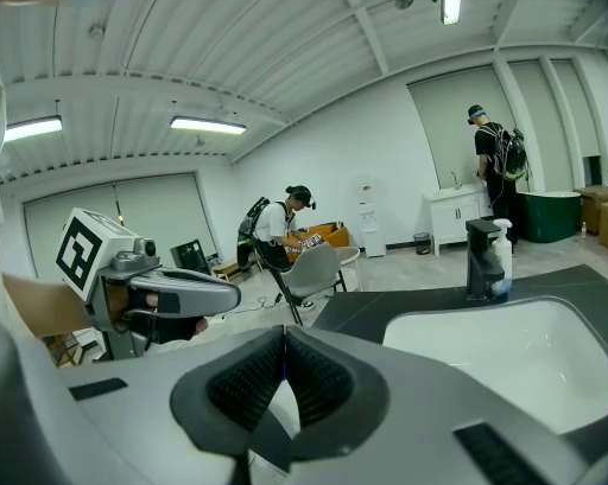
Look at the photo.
Q: Say whether the point at (350, 305) is located less than 25 centimeters from the camera that shot this.
A: no
Q: How far from the camera would you say the point at (320, 279) is, in centimetres? Reply in plain English.
A: 138 centimeters.
Q: Please compute the straight-line distance between the point at (276, 129) and the point at (373, 91). (Unit: centimetres) Reply in plain English.
A: About 191 centimeters.
Q: Less than 600 centimeters between the lens and the point at (356, 216)?
A: yes
Q: Which is the more faraway one, the point at (276, 129) or the point at (438, 136)? Reply in plain English.
A: The point at (276, 129), by depth.
Q: Tell me the distance from the viewpoint to the point at (290, 158). (Unit: centimetres) Reply in plain English.
A: Depth: 336 centimeters.
Q: Guess how far the point at (373, 91) is from the lens. (Unit: centimetres) Reply in plain English.
A: Around 232 centimeters.
Q: Please compute the straight-line distance between the point at (320, 279) and the point at (356, 216). (Unit: centimetres) Reply in plain English.
A: 205 centimeters
